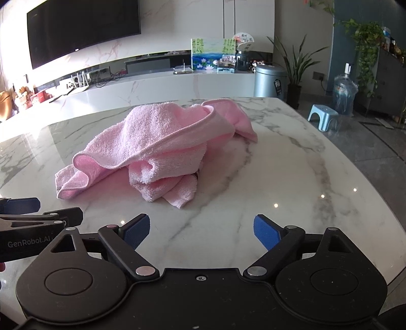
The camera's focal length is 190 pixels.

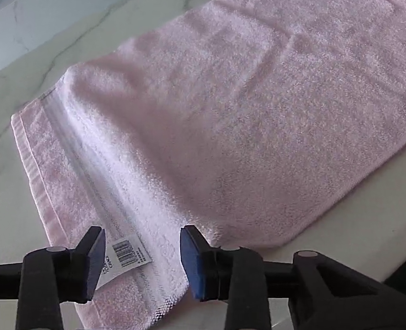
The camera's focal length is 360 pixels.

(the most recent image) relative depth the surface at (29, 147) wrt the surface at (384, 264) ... 157 mm
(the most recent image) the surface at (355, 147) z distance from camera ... 244 mm
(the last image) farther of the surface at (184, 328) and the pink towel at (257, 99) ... The pink towel at (257, 99)
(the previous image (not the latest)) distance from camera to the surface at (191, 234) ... 187 mm
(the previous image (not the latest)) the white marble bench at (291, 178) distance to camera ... 250 mm
